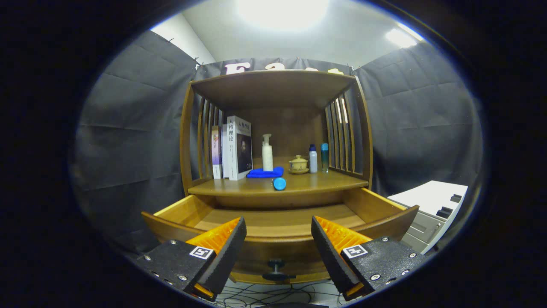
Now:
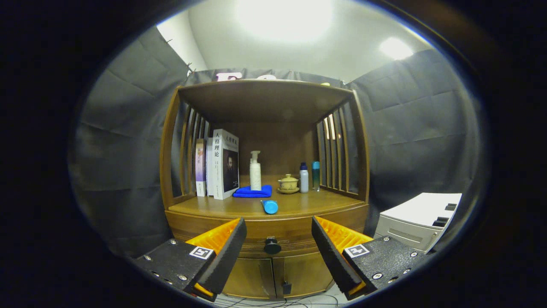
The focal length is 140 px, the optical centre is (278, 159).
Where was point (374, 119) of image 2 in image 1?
[383, 104]
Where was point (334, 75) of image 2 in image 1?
[342, 61]
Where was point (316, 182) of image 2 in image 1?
[325, 163]
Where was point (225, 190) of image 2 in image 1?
[240, 171]
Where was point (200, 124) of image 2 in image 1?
[214, 113]
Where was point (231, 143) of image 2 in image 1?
[244, 128]
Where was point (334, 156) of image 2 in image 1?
[342, 139]
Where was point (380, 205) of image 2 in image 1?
[389, 189]
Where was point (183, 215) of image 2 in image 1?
[202, 195]
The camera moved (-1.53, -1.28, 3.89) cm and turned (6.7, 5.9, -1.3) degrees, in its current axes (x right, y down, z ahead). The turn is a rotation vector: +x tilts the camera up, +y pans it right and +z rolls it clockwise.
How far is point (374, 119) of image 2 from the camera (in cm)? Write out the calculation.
Same point in image 1: (383, 104)
Lens distortion: too large to triangulate
Estimated depth ≈ 100.5 cm
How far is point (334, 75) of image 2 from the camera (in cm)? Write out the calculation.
Same point in image 1: (342, 61)
Lens distortion: too large to triangulate
Estimated depth ≈ 134.8 cm
